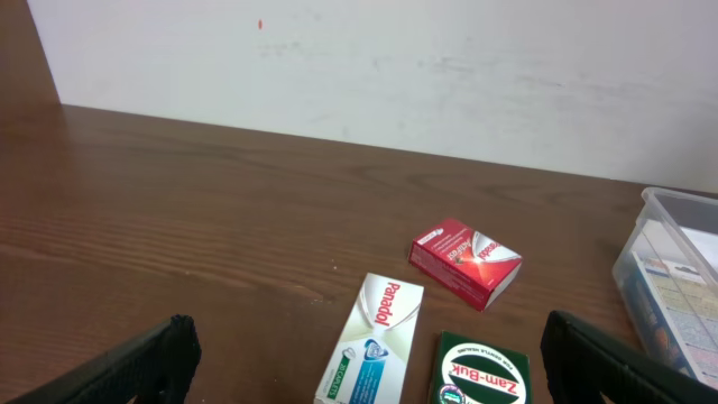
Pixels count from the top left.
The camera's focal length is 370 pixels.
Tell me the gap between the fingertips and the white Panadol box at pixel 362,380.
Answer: Approximately 6.2 inches.
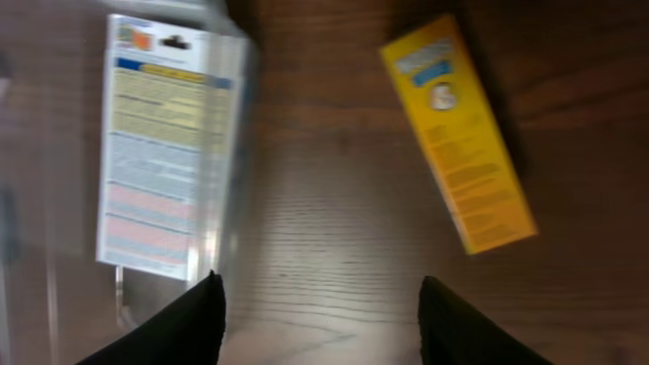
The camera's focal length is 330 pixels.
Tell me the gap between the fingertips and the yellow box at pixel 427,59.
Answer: Approximately 5.9 inches.
